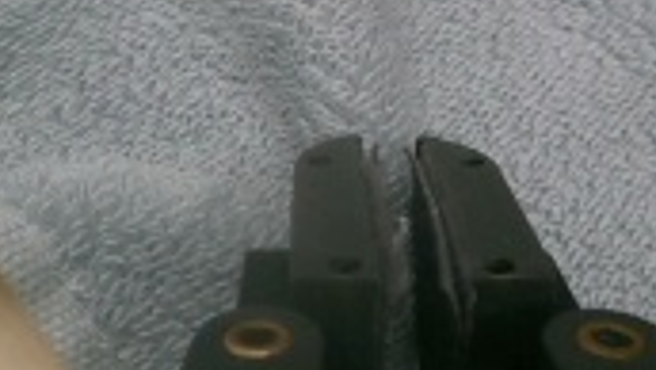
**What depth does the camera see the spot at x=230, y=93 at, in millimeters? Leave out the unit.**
138

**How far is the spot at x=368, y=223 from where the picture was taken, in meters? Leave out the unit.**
0.090

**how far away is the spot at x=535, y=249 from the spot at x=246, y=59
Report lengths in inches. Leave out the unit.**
2.9

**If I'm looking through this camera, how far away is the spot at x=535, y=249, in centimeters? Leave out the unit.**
8.5

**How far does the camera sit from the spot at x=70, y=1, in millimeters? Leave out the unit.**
150

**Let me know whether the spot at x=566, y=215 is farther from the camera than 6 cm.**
yes

